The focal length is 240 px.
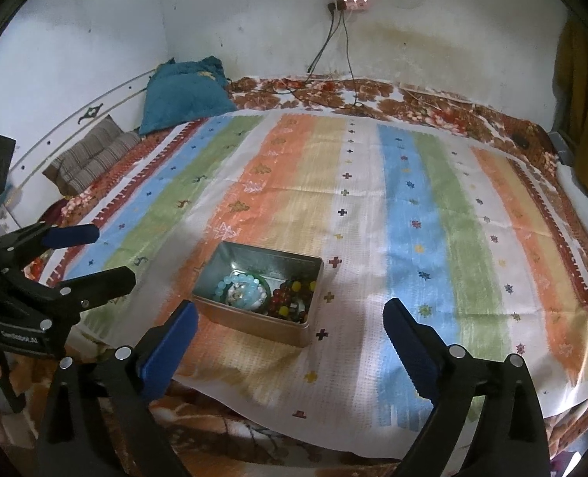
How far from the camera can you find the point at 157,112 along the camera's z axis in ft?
2.415

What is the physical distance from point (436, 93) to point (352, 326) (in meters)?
1.066

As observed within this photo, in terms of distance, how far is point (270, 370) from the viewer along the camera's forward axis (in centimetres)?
24.7

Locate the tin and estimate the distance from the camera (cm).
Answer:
(256,327), 26.1 cm

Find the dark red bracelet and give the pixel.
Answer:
[291, 297]

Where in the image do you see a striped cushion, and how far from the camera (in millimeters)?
(95, 162), 594 millimeters

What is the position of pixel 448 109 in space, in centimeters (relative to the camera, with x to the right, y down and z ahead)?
(63.6, -53.2, 72.3)

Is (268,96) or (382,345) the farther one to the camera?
(268,96)

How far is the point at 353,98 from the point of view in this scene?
2.666 feet

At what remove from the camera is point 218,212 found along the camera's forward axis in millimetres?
436

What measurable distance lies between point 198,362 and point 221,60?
1309 millimetres

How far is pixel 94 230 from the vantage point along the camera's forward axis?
166mm

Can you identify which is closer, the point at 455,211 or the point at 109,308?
the point at 109,308

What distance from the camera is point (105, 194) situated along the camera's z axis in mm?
520

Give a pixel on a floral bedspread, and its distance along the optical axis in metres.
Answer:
[411,101], 0.769 metres

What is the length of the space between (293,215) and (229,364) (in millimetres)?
272

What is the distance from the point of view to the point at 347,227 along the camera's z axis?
0.401m

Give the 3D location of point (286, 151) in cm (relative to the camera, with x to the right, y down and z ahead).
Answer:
(-2.0, -22.1, 58.0)

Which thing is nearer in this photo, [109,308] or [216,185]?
[109,308]

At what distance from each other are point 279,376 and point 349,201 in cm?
33.1

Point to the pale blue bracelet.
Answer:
(242, 288)

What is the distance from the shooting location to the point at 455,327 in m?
0.262
